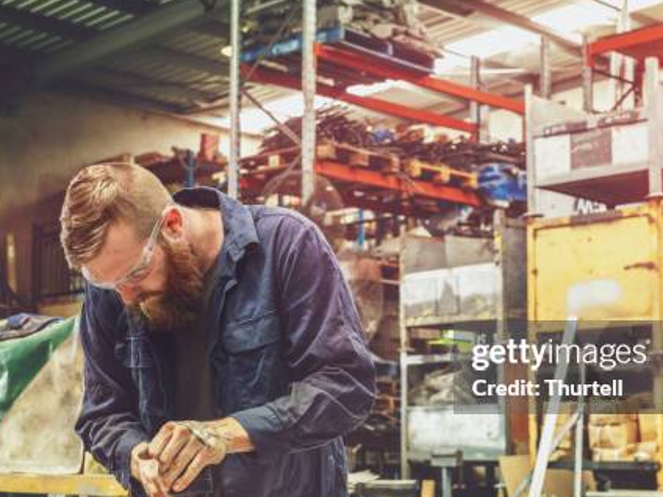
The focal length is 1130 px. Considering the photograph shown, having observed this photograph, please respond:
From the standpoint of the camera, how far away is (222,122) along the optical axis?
20427mm

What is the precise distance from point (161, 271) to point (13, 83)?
51.7 feet

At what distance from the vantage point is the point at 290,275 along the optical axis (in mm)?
2670

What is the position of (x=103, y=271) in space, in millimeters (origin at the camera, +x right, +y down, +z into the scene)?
(-494, 49, 2474)

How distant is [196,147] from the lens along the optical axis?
2011cm

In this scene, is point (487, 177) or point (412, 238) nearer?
point (412, 238)

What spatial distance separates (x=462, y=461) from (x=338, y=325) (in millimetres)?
6349

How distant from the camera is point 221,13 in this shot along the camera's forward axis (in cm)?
1351

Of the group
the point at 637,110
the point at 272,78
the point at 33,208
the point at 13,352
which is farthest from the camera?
the point at 33,208

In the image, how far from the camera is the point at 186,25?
14056mm

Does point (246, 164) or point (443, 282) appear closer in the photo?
point (443, 282)

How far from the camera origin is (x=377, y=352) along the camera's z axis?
11363 mm

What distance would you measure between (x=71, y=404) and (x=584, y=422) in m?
4.42

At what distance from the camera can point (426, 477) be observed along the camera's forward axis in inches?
413

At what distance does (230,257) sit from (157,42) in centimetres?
1387

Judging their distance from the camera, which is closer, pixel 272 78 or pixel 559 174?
pixel 559 174

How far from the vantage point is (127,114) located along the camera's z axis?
754 inches

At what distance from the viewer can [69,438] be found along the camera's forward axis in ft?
16.1

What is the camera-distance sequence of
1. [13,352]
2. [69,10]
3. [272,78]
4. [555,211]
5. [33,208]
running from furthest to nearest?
[33,208]
[69,10]
[272,78]
[555,211]
[13,352]

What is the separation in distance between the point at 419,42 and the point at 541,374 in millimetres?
3667

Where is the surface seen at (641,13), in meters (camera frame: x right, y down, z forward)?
(4.19, -3.18, 15.20)

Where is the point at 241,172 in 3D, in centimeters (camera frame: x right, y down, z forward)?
(-91, -76, 1146)

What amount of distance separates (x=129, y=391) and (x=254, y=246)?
0.51 metres
